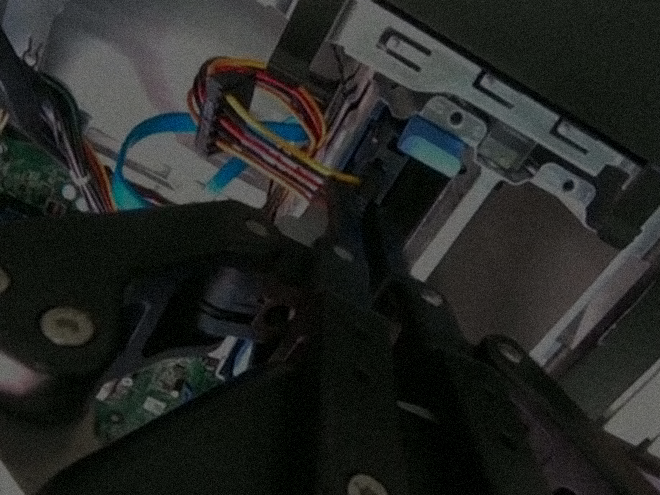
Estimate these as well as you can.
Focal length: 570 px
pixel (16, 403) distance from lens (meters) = 0.067
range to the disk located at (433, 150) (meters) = 0.146
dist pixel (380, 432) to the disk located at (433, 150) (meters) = 0.087
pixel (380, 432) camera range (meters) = 0.077
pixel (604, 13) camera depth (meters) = 0.121
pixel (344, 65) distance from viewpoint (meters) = 0.272
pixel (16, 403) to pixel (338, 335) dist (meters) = 0.047
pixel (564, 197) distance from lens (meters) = 0.158
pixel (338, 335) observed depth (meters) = 0.092
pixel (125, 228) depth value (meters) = 0.094
